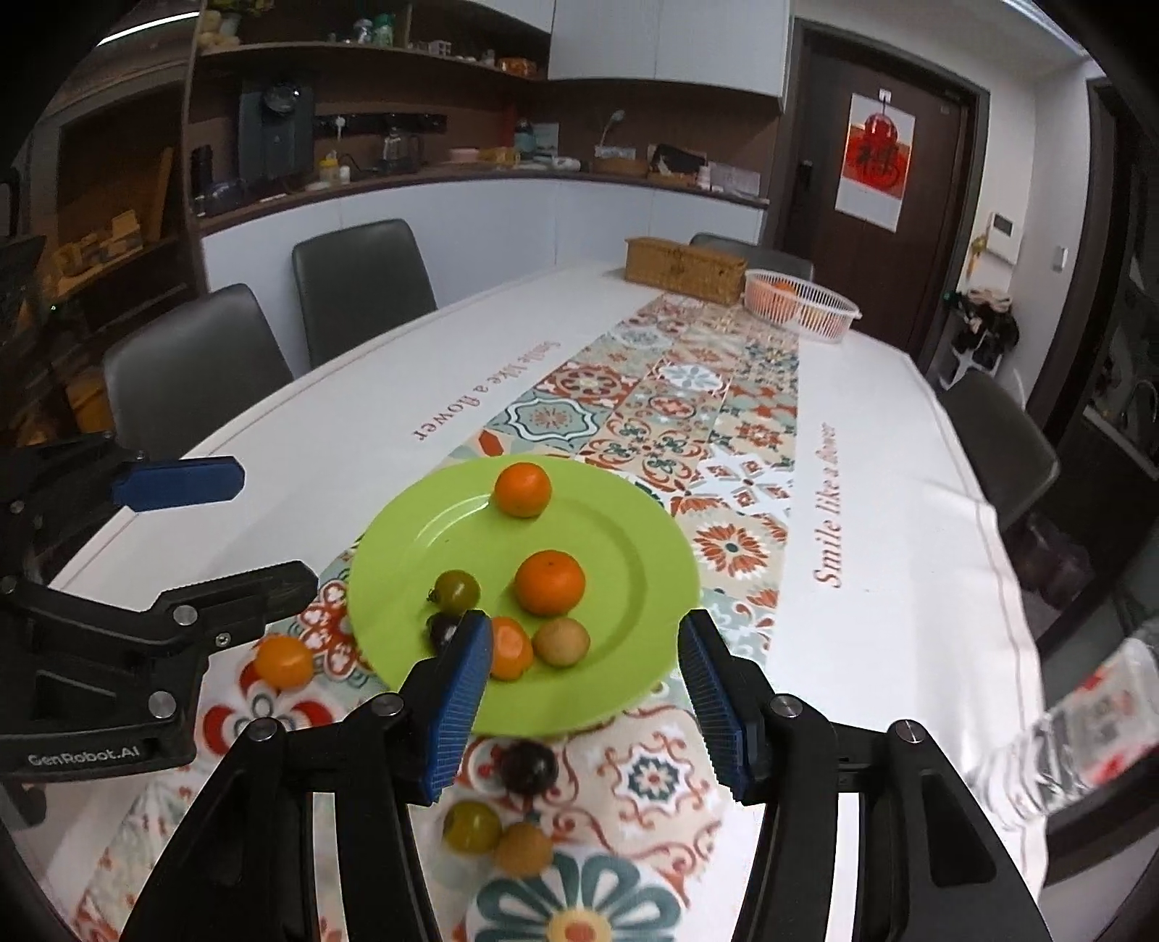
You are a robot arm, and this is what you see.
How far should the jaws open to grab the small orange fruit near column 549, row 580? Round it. Maybe 4 cm.
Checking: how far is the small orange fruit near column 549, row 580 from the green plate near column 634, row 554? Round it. 8 cm or so.
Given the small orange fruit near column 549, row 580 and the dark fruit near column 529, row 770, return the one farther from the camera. I think the small orange fruit.
